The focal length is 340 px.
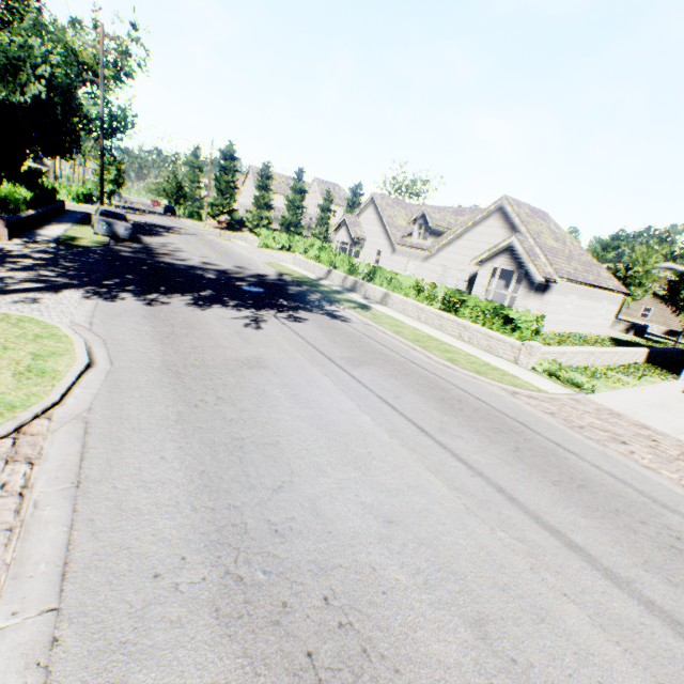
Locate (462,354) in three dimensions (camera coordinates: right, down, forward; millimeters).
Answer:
(4150, 424, 11805)

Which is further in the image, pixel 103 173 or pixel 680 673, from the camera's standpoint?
pixel 103 173

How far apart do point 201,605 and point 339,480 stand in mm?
2123

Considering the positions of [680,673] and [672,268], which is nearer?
[680,673]

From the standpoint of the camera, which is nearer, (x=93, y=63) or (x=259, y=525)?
(x=259, y=525)

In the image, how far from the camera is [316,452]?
16.5 feet

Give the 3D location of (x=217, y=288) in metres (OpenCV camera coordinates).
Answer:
(-5.13, -2.22, 14.09)

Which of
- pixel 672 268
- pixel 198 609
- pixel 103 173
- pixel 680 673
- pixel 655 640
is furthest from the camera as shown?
pixel 672 268

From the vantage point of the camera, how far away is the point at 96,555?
2982 mm

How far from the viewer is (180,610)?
2715 millimetres

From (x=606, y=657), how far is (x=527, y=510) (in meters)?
1.79

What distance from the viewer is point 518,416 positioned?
25.9ft

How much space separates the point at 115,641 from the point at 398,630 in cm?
218

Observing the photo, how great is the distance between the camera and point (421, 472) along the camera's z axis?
16.8 ft

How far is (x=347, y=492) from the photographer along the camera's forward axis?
4.39m

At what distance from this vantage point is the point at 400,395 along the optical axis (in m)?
7.59

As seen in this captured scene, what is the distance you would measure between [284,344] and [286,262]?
69.1ft

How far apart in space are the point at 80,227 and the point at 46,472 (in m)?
24.8

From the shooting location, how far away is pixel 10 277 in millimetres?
9617

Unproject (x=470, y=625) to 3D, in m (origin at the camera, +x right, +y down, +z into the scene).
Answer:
(1.17, 2.57, 3.10)

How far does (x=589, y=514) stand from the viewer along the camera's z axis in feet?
16.4

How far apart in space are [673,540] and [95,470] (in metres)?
7.66

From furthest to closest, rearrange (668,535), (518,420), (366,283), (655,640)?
(366,283) → (518,420) → (668,535) → (655,640)
